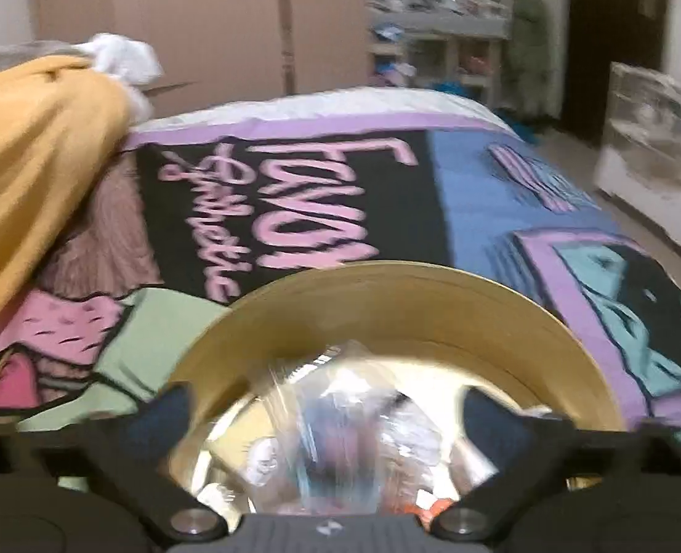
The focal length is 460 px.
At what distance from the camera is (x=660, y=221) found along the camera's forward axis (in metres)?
1.459

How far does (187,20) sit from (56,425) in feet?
6.469

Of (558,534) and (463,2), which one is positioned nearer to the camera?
(558,534)

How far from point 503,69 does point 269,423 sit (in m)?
2.693

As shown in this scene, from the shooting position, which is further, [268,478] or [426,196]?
[426,196]

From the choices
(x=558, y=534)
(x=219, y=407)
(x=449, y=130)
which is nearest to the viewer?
(x=558, y=534)

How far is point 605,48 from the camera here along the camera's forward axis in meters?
1.946

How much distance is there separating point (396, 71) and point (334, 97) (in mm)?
1425

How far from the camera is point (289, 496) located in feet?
0.780

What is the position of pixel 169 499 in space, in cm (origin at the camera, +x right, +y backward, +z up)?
(-2.8, -6.5, -3.6)

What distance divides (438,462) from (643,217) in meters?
1.835

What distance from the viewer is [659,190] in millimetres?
1470

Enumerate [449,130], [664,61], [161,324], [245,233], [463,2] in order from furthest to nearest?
[463,2]
[664,61]
[449,130]
[245,233]
[161,324]

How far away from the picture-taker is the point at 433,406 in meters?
0.308

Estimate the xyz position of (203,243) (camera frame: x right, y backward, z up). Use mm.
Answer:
(-153, -499, 37)

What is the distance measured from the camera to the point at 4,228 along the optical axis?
1.294ft

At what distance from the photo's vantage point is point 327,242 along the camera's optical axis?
0.489 m

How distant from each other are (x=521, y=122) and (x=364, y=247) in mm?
2532

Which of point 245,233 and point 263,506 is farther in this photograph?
point 245,233

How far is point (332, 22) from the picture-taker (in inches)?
74.08

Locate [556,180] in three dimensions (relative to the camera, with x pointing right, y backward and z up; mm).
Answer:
(315, -609, 141)

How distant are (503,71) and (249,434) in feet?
8.880

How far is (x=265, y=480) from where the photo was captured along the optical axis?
0.243 m
